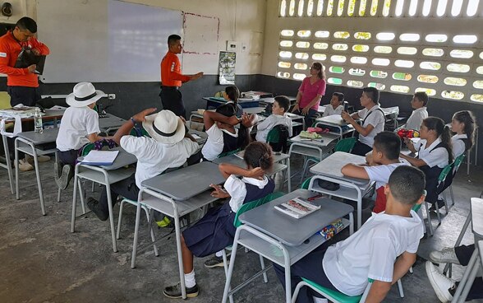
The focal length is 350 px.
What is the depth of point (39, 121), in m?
3.38
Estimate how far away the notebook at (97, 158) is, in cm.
271.7
